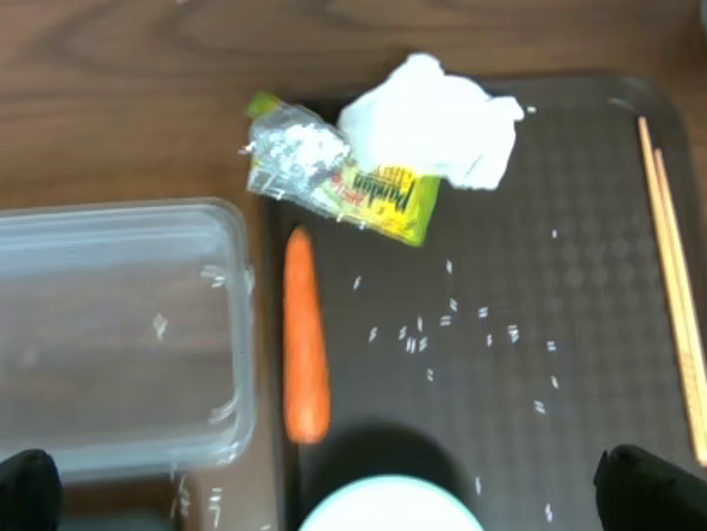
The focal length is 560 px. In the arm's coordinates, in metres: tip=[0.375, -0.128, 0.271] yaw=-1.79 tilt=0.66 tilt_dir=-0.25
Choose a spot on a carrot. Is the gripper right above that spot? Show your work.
Carrot: at (304, 340)
Where the gripper would land: (316, 416)
Error right in the image ≈ -0.008 m
Error up in the image ≈ 0.046 m
Image right, in the arm's axes = (cos(yaw), sin(yaw)) = (cos(-1.79), sin(-1.79)) = (-0.217, -0.976)
Image up, in the arm's axes = (-sin(yaw), cos(yaw)) = (0.976, -0.217)
Move = error right × image right + error up × image up = -0.008 × (-0.217, -0.976) + 0.046 × (0.976, -0.217) = (0.047, -0.002) m
Target = tip + move = (0.375, -0.128) + (0.047, -0.002) = (0.422, -0.130) m
Distance to move = √(0.047² + (-0.002)²) = 0.047 m
Lined up (within 0.02 m)? 0.047 ≥ 0.02, so no
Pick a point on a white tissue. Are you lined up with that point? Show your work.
White tissue: at (426, 124)
Where the gripper would land: (316, 416)
Error right in the image ≈ 0.070 m
Error up in the image ≈ 0.189 m
Image right, in the arm's axes = (cos(yaw), sin(yaw)) = (cos(-1.79), sin(-1.79)) = (-0.217, -0.976)
Image up, in the arm's axes = (-sin(yaw), cos(yaw)) = (0.976, -0.217)
Move = error right × image right + error up × image up = 0.070 × (-0.217, -0.976) + 0.189 × (0.976, -0.217) = (0.169, -0.109) m
Target = tip + move = (0.375, -0.128) + (0.169, -0.109) = (0.544, -0.237) m
Distance to move = √(0.169² + (-0.109)²) = 0.201 m
Lined up (within 0.02 m)? 0.201 ≥ 0.02, so no
